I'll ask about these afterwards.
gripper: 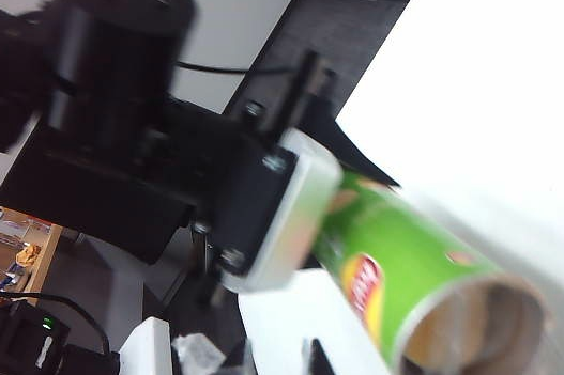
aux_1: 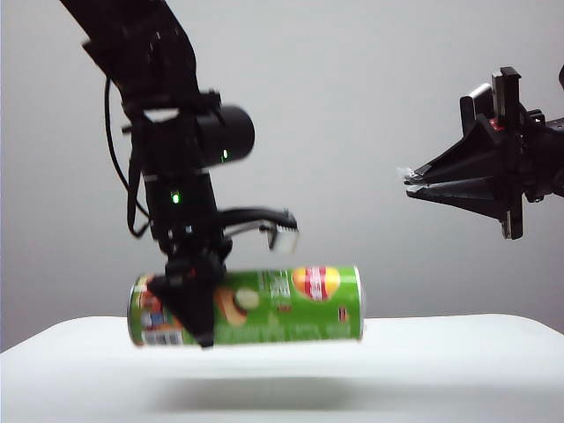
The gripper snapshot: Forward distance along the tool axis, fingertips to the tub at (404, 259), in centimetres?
9.9
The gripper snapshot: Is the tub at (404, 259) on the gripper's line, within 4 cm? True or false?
false
